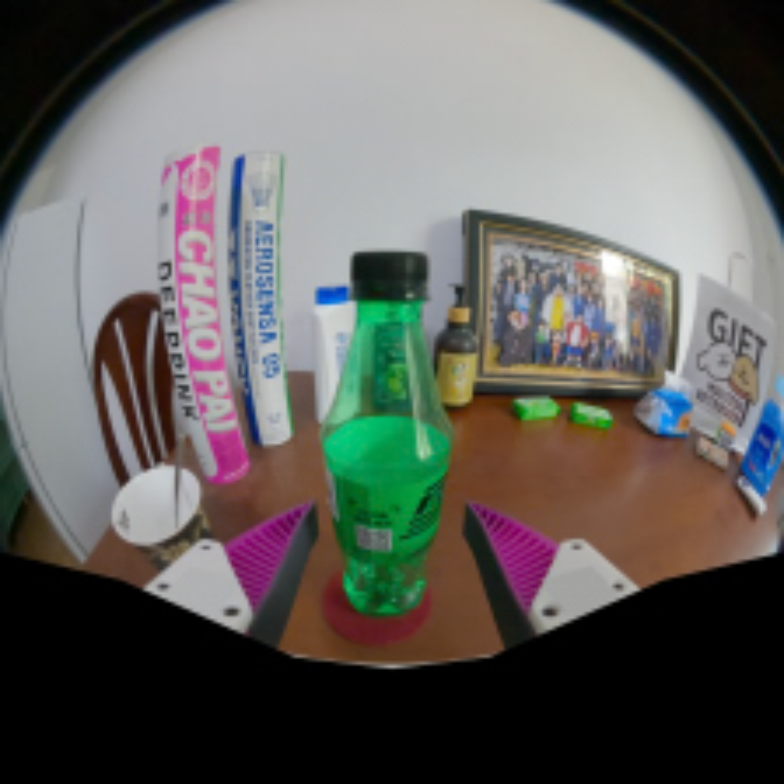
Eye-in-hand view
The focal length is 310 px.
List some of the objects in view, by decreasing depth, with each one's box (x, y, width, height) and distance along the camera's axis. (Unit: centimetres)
- framed group photo: [462, 210, 217, 186]; 53.5 cm
- small green packet: [511, 396, 49, 24]; 49.5 cm
- brown pump bottle: [434, 284, 46, 122]; 47.5 cm
- small green packet: [570, 402, 42, 25]; 47.2 cm
- white bottle: [312, 287, 45, 137]; 41.0 cm
- pink shuttlecock tube: [158, 147, 90, 336]; 22.2 cm
- paper cup: [112, 466, 102, 101]; 20.3 cm
- red round coaster: [322, 574, 108, 74]; 18.2 cm
- green plastic bottle: [322, 252, 130, 364]; 12.4 cm

